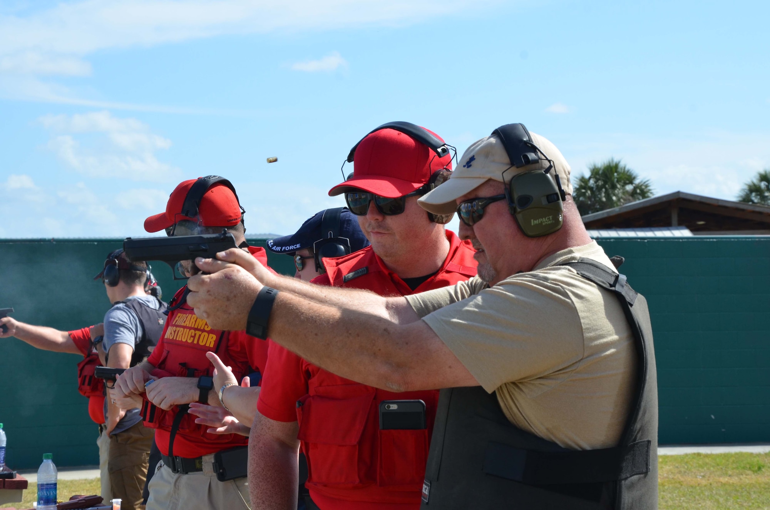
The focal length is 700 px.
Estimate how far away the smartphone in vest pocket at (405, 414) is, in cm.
218.0
